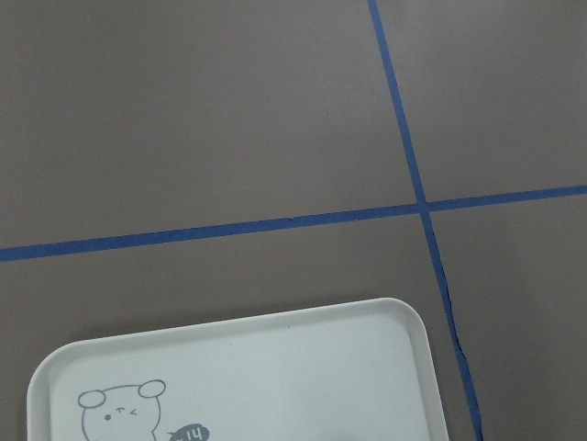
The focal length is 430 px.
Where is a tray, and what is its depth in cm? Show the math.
Position in the image: (341, 372)
Opposite edges: (37, 369), (433, 369)
Span in the image = 433 - 37 = 396 px
Real span: about 30.9 cm
Distance = focal length * real span / span in the image = 430 * 30.9 / 396 = 33.6 cm
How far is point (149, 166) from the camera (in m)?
0.363
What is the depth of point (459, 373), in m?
0.380
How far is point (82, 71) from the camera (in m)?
0.370
